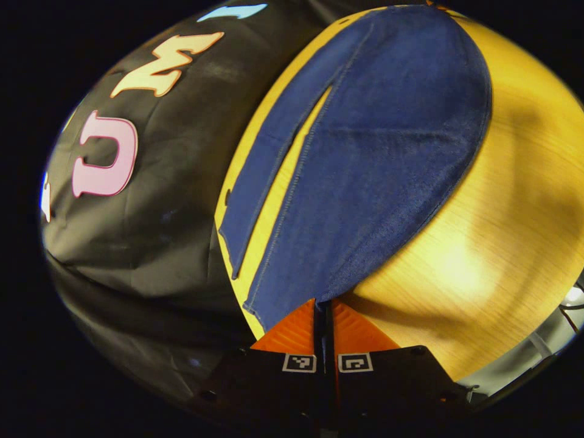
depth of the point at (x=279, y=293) about 23.7 cm
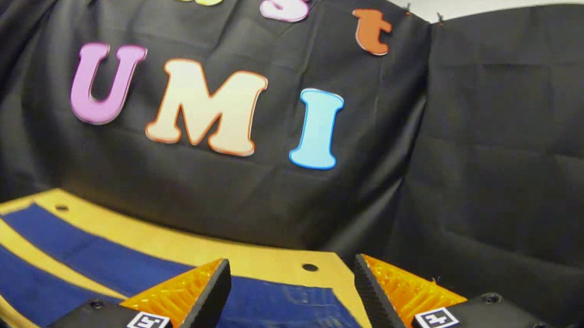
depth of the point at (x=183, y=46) about 68.8 cm
